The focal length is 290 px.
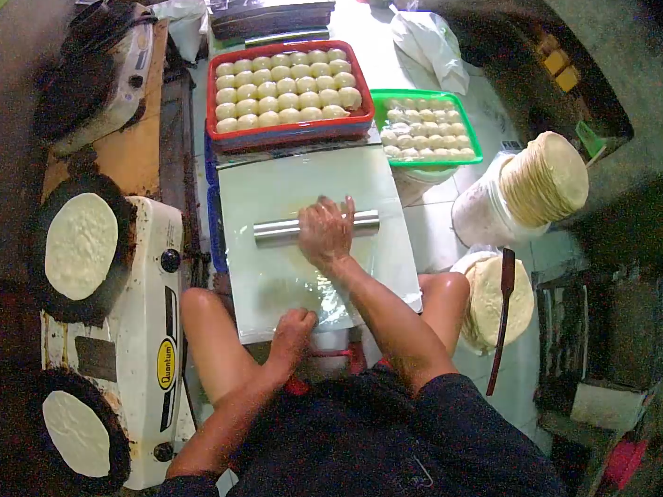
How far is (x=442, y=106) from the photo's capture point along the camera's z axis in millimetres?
820

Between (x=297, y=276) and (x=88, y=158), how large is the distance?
65.1cm

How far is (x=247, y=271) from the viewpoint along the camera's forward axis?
58.0cm

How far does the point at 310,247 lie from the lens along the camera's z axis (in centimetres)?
54.0

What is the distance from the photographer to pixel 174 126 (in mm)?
966

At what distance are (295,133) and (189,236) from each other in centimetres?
61.0

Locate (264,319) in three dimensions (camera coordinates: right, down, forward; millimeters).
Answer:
(-137, 147, 572)

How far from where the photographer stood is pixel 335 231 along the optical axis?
0.54 m

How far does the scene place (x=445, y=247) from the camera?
1159 mm

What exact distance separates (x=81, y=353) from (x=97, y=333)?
76 mm

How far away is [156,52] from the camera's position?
1.969 ft

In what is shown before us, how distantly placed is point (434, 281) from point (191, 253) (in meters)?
0.79

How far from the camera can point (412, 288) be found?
0.60m

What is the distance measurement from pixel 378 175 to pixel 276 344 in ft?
1.43

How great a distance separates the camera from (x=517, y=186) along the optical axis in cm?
73.9

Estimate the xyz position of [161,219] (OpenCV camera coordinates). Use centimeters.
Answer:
(-34.8, -6.3, 52.1)

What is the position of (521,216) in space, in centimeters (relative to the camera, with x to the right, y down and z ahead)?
(59.8, -10.2, 75.2)

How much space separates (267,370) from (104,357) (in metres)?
0.36
